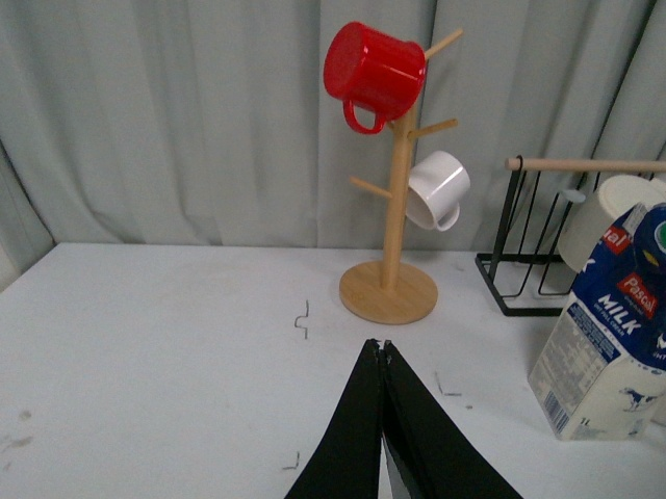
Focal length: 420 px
Query: What distance is there between the spot at pixel <295, 270> and the spot at pixel <90, 389>?
A: 55.1 cm
B: 28.4 cm
Result: B
Query: Between the spot at pixel <295, 270> and the spot at pixel <90, 389>, which is nearer the lens?
A: the spot at pixel <90, 389>
B: the spot at pixel <295, 270>
Result: A
Query: Which is at less depth: the spot at pixel <285, 365> or the spot at pixel <364, 222>?
A: the spot at pixel <285, 365>
B: the spot at pixel <364, 222>
Result: A
Query: Camera-to-spot at pixel <534, 64> range?
A: 117.8 cm
B: 47.3 cm
C: 185.9 cm
D: 74.6 cm
Result: B
Query: The spot at pixel <401, 203> — depth?
A: 18.7 cm
B: 29.4 cm
C: 72.9 cm
D: 46.3 cm
Result: D
